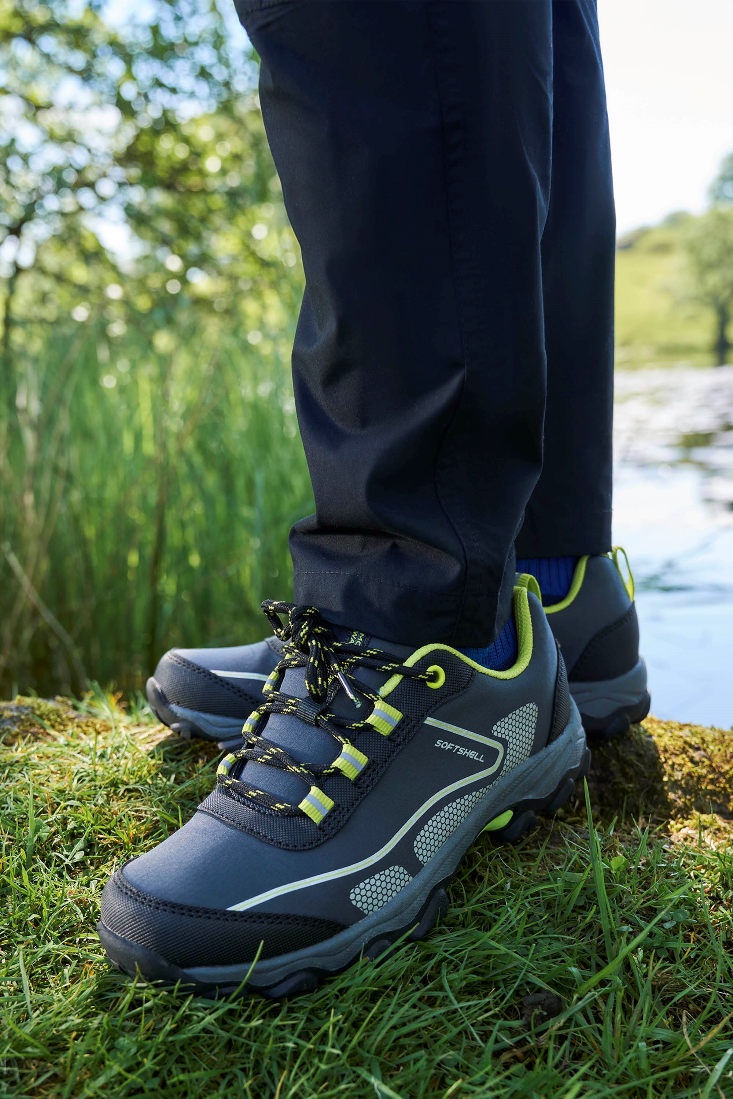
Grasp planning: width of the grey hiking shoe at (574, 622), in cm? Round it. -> 11 cm
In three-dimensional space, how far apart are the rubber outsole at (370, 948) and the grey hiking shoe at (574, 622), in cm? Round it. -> 28 cm
